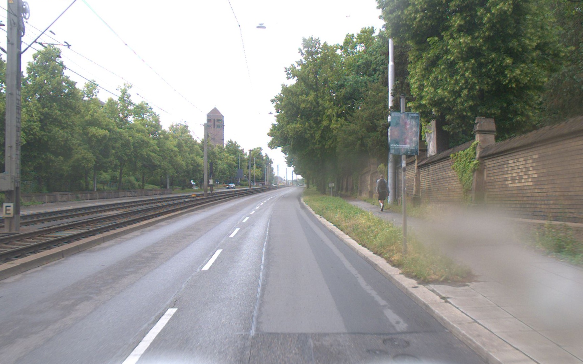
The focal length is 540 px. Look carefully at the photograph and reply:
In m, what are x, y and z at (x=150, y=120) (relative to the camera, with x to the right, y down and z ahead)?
(-20.24, -8.41, 78.00)

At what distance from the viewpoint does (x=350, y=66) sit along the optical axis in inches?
2341

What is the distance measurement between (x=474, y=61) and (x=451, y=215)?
16.8 ft

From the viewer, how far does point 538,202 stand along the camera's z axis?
11729 millimetres

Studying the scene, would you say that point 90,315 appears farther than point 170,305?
No

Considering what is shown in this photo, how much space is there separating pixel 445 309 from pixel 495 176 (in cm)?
899

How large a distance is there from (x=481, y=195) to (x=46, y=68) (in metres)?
43.6

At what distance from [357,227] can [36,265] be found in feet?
32.8

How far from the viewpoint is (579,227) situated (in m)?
9.88

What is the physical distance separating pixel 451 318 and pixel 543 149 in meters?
6.76

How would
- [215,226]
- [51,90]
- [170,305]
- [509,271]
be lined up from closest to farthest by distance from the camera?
[170,305] → [509,271] → [215,226] → [51,90]

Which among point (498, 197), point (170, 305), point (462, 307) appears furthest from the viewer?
point (498, 197)

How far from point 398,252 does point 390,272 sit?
1130 millimetres

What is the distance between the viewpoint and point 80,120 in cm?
5678

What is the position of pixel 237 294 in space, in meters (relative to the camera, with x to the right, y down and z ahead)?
(-0.78, 1.56, 7.88)

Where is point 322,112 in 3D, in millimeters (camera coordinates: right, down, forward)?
(3204, -6834, 55820)

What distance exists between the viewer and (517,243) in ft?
38.6

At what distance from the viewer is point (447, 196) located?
1957cm

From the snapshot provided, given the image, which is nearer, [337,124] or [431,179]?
[431,179]

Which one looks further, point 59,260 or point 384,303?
point 59,260

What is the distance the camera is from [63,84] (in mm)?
47146

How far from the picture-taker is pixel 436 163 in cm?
2103

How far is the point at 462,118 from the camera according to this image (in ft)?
64.2
